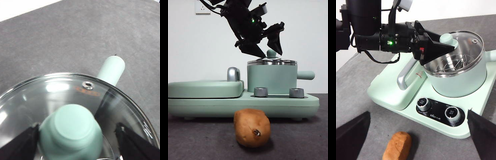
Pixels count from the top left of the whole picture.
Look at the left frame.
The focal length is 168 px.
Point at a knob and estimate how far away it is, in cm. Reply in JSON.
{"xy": [70, 137], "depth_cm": 10.6}
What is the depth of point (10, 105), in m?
0.159
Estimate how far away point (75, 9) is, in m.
0.554
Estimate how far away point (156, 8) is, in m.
0.616
